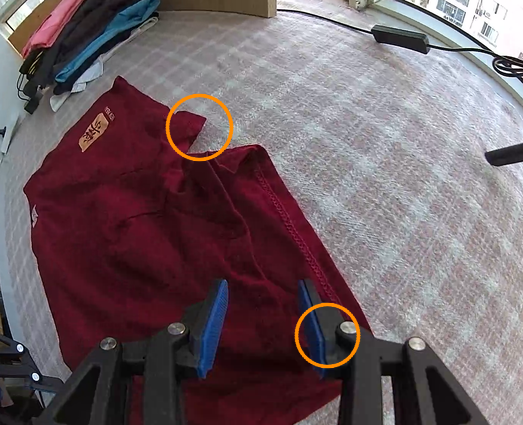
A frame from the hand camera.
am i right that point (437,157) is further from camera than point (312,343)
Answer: yes
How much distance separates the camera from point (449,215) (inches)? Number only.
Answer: 4.7
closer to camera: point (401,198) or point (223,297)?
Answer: point (223,297)
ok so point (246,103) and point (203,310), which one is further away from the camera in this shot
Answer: point (246,103)
